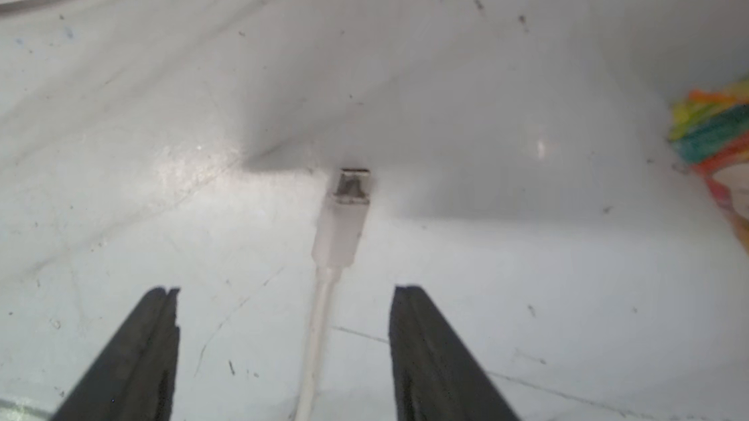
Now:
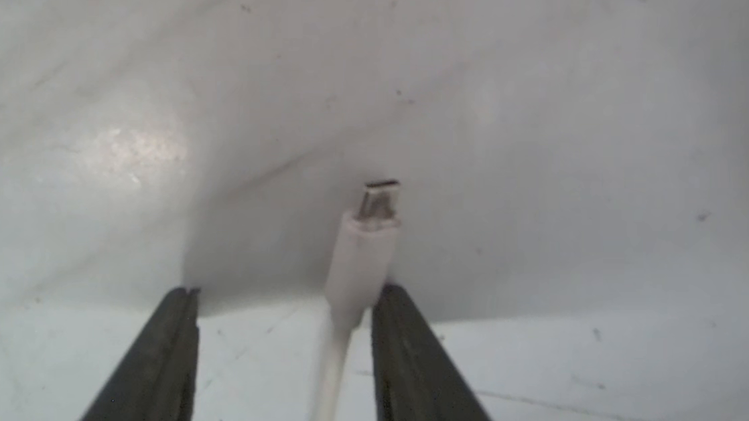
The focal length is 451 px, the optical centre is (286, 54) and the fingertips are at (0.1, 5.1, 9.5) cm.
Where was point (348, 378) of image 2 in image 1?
[330, 332]
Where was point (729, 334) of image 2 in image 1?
[648, 321]
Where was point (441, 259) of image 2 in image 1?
[398, 230]
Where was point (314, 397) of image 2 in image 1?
[304, 348]
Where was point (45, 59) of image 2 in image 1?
[112, 65]
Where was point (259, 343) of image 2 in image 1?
[258, 293]
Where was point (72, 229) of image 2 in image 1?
[125, 189]
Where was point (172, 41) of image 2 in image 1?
[193, 55]
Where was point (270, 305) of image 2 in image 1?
[265, 261]
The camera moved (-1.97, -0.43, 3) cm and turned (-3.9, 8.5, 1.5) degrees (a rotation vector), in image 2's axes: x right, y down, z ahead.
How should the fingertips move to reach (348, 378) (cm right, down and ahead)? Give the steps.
Match in image 1: (330, 332)
Lens distortion: small
Corrected for the turn = (330, 332) rotated by (3.9, -8.5, -1.5) degrees = (269, 290)
Parallax in y = 290 − 378 = -88 px
Pixels from centre = 290 − 54 = 236 px
Depth = (focal length × move down − pixels from centre × move ahead) ÷ parallax = (451 × (-0.43) − 236 × 3) ÷ (-88) = (-193.93 − 708) ÷ (-88) = -901.93 ÷ (-88) = 10.2 cm
Right of the camera ≈ 1.4 cm
Down from the camera ≈ 6.9 cm
Offset = (right, down, depth) − fingertips = (1.4, 6.9, 10.2) − (0.1, 5.1, 9.5) = (1.3, 1.8, 0.7) cm
Would the fingertips close on that exact spot? no
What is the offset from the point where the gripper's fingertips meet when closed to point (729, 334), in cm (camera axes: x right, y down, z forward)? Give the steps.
Match in image 1: (648, 321)
Lens distortion: small
Corrected for the turn = (648, 321) rotated by (3.9, -8.5, -1.5) degrees = (545, 251)
Parallax in x = 545 − 729 = -184 px
Pixels from centre = 545 − 286 = 259 px
Depth = (focal length × move right − pixels from centre × move ahead) ÷ parallax = (451 × (-1.97) − 259 × 3) ÷ (-184) = (-888.47 − 777) ÷ (-184) = -1665.47 ÷ (-184) = 9.1 cm
Right of the camera ≈ 9.0 cm
Down from the camera ≈ 5.2 cm
Offset = (right, down, depth) − fingertips = (9.0, 5.2, 9.1) − (0.1, 5.1, 9.5) = (8.9, 0.1, -0.4) cm
Would the fingertips close on that exact spot? no
